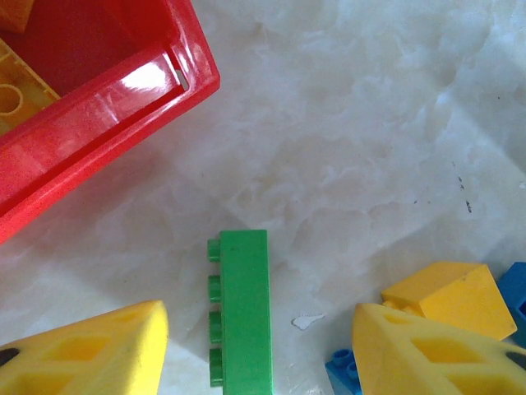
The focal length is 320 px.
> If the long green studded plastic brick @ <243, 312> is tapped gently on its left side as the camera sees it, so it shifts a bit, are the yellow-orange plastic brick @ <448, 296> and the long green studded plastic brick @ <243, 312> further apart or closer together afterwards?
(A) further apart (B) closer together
(B) closer together
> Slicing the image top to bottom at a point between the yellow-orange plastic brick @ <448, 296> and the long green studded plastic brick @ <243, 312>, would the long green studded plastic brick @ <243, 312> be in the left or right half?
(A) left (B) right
(A) left
